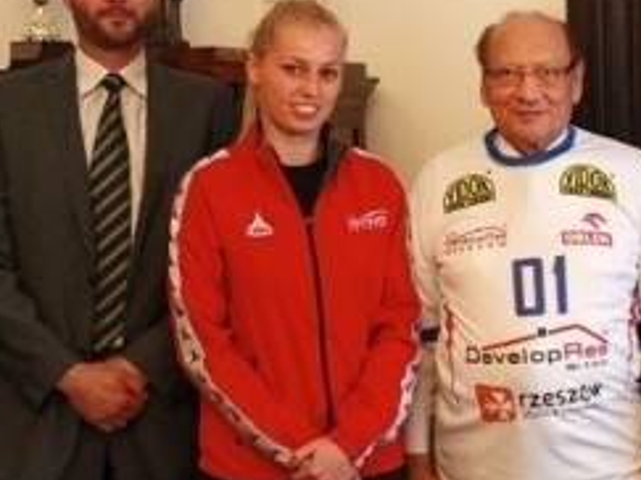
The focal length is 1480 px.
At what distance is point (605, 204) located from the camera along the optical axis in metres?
2.34

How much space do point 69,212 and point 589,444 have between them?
941mm

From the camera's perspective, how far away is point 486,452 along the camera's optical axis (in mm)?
2351

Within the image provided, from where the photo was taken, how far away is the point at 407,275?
240 centimetres

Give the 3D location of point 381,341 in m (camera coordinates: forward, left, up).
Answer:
(2.37, -0.10, -0.16)

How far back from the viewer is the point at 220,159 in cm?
240

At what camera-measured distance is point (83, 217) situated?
99.2 inches

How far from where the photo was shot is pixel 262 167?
2368 mm

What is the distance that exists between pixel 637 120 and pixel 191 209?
3.15 feet

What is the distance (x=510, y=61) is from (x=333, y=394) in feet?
1.95

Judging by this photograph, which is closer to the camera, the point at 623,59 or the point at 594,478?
the point at 594,478

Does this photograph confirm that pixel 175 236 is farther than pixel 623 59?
No

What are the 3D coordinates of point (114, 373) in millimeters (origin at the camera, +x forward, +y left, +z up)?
(2457, 331, -216)

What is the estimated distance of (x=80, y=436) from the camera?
2.53 m

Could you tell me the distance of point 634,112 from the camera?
2.85 m

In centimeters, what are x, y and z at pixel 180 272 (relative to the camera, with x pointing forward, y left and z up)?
(235, 22, -5)

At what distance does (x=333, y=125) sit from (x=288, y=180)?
0.51m

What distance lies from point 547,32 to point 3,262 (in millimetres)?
983

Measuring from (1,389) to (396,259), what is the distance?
0.72 meters

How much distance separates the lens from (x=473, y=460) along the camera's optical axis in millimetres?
2369
